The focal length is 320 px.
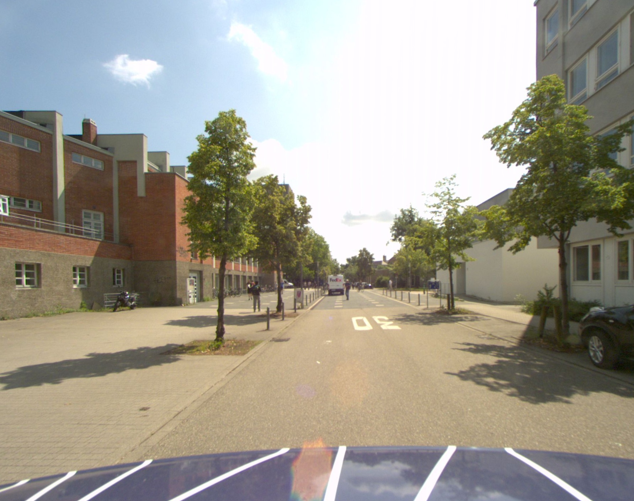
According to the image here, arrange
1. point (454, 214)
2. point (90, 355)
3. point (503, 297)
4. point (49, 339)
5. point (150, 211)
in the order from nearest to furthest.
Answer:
point (90, 355) → point (49, 339) → point (454, 214) → point (503, 297) → point (150, 211)

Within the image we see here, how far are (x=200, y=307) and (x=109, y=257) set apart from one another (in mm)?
5912

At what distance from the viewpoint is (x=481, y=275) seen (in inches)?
922

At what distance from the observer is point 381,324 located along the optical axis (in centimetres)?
1247

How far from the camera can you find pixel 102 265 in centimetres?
2013

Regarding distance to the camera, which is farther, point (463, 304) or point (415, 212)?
point (415, 212)

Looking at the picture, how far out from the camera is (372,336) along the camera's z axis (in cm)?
976

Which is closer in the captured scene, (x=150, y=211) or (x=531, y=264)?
(x=531, y=264)

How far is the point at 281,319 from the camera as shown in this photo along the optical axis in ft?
49.5

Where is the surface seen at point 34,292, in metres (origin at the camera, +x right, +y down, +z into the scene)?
(-12.73, 1.98, 15.77)

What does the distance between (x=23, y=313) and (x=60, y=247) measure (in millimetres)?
3662

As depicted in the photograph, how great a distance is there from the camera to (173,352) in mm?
8242

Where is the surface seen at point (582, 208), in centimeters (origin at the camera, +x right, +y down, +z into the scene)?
(539, -84, 622)

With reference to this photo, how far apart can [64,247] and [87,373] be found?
46.5 feet

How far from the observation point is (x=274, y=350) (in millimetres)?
8362

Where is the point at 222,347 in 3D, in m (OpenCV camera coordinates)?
(-2.29, 2.42, 7.98)

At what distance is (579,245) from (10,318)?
962 inches

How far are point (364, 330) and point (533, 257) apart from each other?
15.7 metres

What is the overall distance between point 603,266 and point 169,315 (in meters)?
19.9

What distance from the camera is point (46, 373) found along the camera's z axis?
642 centimetres

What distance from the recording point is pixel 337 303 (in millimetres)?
24889

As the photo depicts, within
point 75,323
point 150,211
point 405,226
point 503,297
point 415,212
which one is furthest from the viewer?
point 415,212

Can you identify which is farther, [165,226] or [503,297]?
[165,226]
